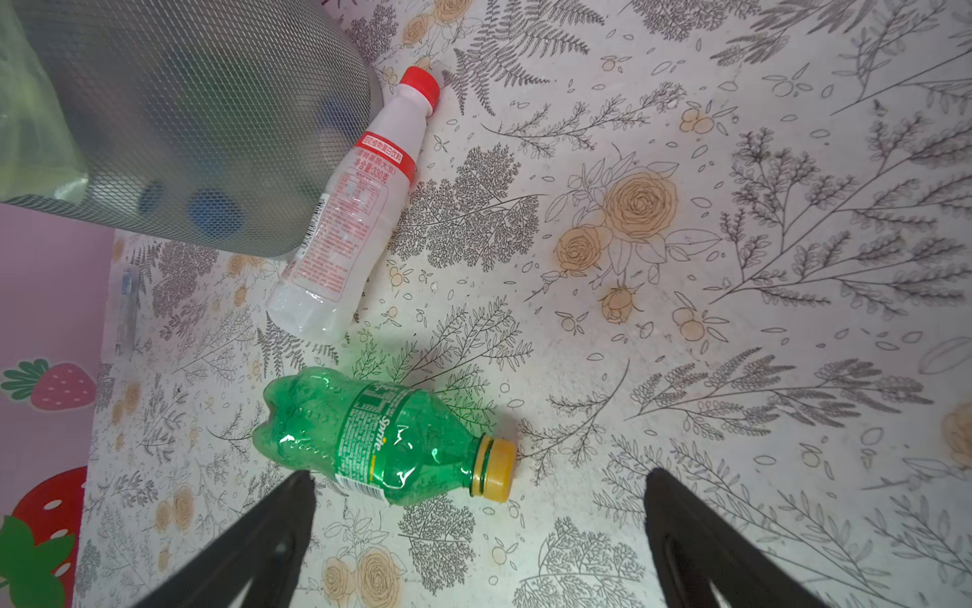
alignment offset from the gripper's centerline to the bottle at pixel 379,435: 0.053 m left and 0.059 m down.
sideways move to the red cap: 0.045 m left.
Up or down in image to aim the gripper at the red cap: Up.
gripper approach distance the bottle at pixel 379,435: 0.073 m.
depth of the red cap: 0.264 m.
